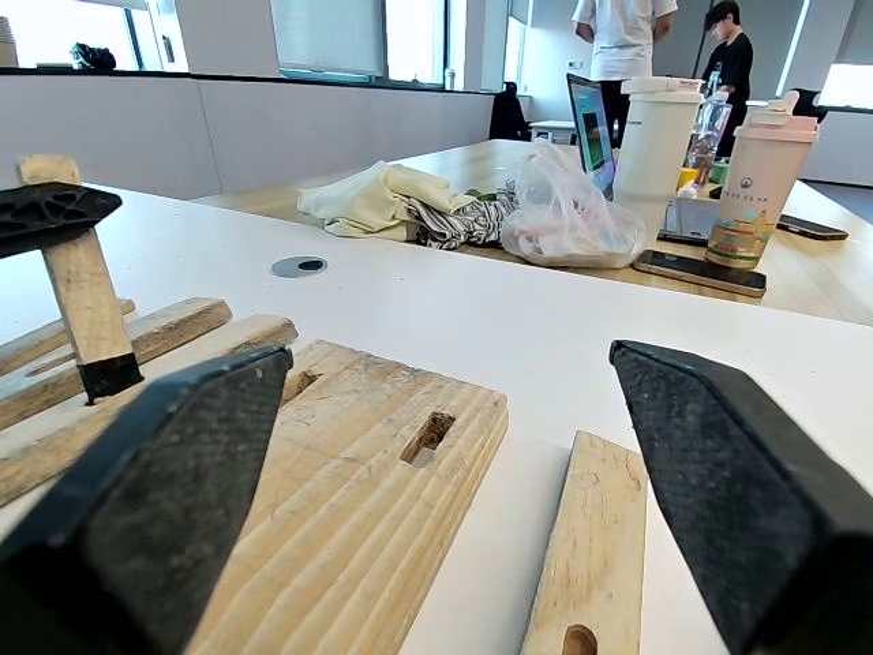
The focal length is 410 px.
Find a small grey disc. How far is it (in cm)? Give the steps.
Position in the image: (295, 266)
Endpoints: (272, 267), (326, 267)
Size in pixels = 326 - 272 = 54 px
Real size ≈ 5.9 cm
Depth = focal length · real size / size in pixels = 410 · 5.9 / 54 = 44.8 cm
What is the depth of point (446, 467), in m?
0.180
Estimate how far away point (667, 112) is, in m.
0.505
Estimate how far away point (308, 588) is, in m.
0.133
